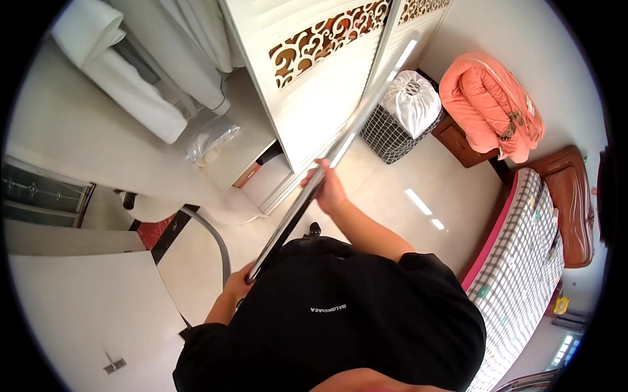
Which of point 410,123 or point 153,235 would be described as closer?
point 410,123

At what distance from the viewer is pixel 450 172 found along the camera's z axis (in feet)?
5.05

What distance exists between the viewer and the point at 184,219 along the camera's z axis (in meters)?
1.44

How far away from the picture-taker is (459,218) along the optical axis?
1.36 meters

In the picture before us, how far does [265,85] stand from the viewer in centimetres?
46.3

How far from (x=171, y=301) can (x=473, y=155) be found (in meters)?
2.83

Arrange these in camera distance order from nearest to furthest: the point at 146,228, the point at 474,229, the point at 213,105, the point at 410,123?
the point at 213,105 < the point at 410,123 < the point at 474,229 < the point at 146,228

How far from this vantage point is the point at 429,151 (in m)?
1.69

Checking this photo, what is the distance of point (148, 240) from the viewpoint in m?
1.42

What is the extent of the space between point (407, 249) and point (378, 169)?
1125 millimetres

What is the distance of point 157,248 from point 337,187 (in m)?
1.82

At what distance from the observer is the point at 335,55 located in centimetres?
56.8

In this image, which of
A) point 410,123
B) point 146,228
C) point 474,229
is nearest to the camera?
point 410,123

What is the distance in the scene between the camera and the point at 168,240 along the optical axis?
1425mm

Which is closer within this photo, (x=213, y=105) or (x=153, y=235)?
(x=213, y=105)

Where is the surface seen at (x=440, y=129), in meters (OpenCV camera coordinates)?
(1.157, -0.582, 1.385)

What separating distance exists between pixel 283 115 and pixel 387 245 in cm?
56.2

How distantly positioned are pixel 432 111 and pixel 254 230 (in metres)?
1.45

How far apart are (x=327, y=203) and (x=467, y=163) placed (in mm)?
1561

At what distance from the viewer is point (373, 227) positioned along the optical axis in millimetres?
402

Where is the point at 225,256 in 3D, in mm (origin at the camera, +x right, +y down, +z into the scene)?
(-477, 347, 1060)

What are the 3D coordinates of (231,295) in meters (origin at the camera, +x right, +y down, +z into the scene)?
(-0.207, 0.272, 0.477)
